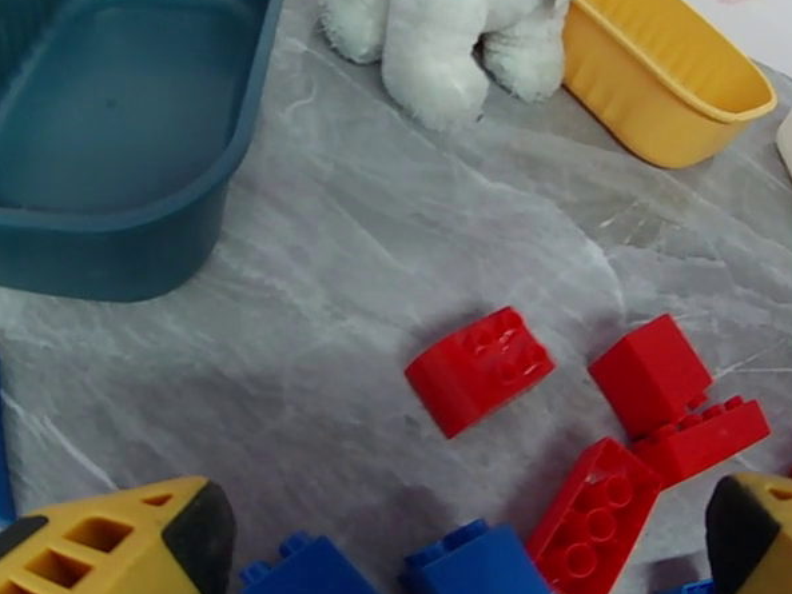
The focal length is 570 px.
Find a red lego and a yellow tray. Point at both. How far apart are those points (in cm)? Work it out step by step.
Red lego: pixel (476, 370), depth ≈ 20.1 cm
Yellow tray: pixel (649, 66), depth ≈ 30.7 cm
Gap in the image plane ≈ 18.1 cm
Depth gap = 30.7 − 20.1 = 10.6 cm
Straight-line distance = √(gap in the image plane² + depth gap²) = √(18.1² + 10.6²) = 21.0 cm
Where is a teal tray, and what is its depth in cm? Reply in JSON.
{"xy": [112, 52], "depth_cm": 24.9}
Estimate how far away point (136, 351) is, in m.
0.174
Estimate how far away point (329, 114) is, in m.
0.281
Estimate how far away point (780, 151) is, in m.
0.462
